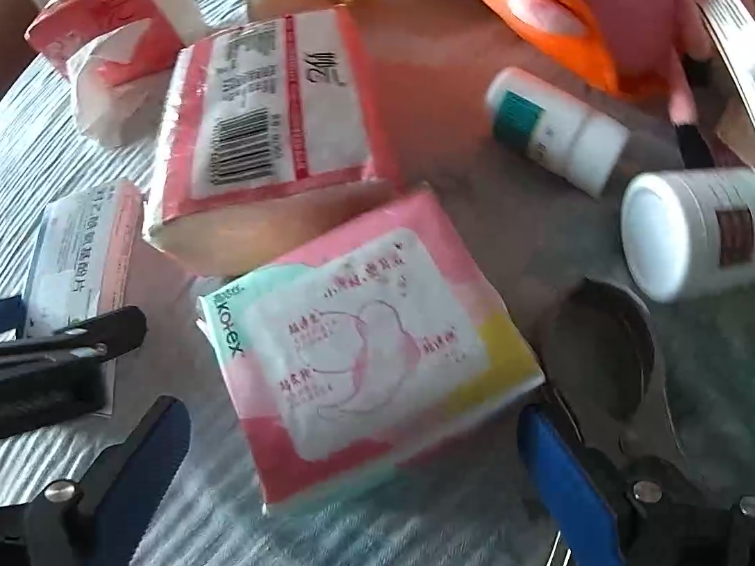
### Can you tell how far the white box located at (x=85, y=235) is from the camera in millimetres? A rough figure will do.
186

### Determine the physical width of the pink soft tissue pack located at (x=371, y=345). (Unit: millimetres) A rough figure will do.
75

